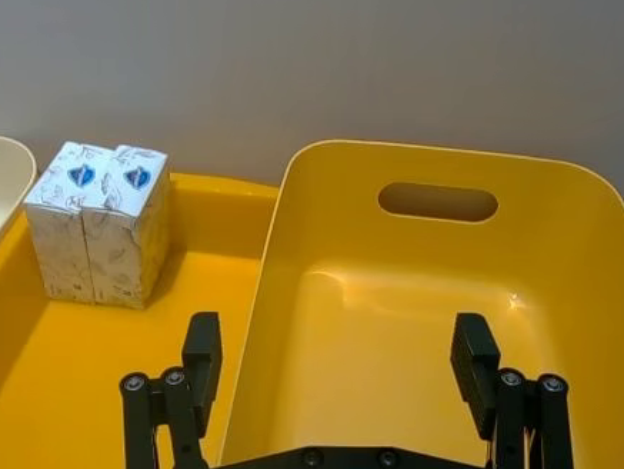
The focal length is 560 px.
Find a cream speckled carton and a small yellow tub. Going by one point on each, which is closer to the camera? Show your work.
Cream speckled carton: pixel (124, 219), depth ≈ 33.4 cm
Small yellow tub: pixel (394, 239), depth ≈ 41.0 cm
Depths: 33.4 < 41.0
Closer to the camera: cream speckled carton
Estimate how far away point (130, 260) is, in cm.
36.0
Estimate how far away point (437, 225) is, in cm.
39.7
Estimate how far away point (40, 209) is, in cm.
33.4
